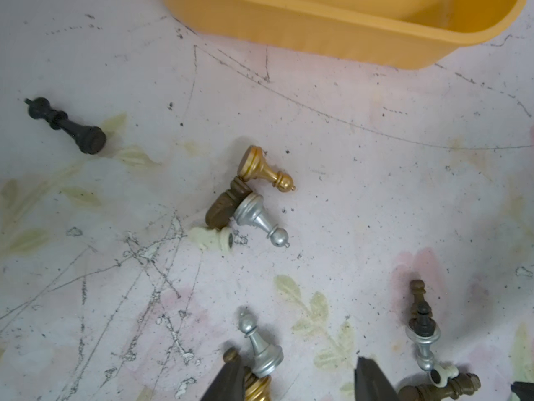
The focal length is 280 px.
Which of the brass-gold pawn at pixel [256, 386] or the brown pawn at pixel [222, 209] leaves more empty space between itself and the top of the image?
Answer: the brass-gold pawn
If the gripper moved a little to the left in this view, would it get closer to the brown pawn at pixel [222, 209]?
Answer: yes
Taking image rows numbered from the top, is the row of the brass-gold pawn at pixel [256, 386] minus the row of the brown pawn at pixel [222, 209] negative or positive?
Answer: positive
